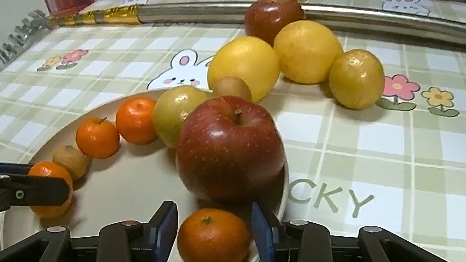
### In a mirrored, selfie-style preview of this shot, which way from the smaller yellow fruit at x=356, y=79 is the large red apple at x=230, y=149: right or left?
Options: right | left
right

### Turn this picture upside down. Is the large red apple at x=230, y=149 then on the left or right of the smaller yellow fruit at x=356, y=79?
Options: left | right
right

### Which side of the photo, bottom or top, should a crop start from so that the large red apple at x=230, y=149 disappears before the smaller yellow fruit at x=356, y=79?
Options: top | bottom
bottom

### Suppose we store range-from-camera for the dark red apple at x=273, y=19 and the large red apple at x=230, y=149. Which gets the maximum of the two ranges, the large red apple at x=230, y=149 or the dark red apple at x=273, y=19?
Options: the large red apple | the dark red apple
the dark red apple

